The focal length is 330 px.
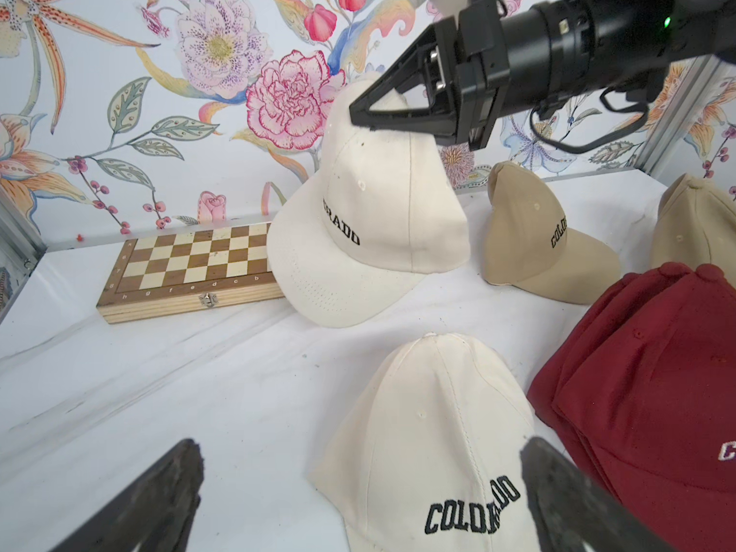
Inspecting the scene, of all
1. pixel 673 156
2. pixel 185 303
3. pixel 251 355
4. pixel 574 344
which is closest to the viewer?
pixel 574 344

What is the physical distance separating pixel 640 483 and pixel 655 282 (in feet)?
0.518

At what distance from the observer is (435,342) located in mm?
265

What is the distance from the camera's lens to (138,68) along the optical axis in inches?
16.13

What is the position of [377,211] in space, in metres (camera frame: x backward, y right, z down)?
(-0.253, 0.007, -0.047)

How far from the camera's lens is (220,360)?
36.5 cm

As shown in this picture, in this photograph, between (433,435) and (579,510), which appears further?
(433,435)

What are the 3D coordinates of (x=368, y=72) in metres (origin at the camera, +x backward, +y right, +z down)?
(-0.487, -0.001, -0.285)

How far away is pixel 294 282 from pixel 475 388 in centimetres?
17.9

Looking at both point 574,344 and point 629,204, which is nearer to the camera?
point 574,344

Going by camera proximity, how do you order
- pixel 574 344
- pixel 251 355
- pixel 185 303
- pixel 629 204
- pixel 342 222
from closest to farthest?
pixel 342 222
pixel 574 344
pixel 251 355
pixel 185 303
pixel 629 204

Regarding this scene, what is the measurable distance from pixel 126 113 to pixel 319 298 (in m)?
0.384

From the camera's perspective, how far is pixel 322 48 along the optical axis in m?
0.451

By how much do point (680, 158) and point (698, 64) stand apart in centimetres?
16.4

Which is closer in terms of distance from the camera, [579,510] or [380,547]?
[579,510]

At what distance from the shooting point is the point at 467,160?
25.09 inches

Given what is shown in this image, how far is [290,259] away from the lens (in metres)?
0.309

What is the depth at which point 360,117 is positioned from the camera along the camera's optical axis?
0.241 meters

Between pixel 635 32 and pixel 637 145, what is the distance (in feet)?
2.381

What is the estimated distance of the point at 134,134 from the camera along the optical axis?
1.486 feet

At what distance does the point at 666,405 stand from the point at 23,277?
79.5cm

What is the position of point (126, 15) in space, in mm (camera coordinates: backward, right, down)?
(-377, -284, -288)

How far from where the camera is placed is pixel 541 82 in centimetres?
20.4
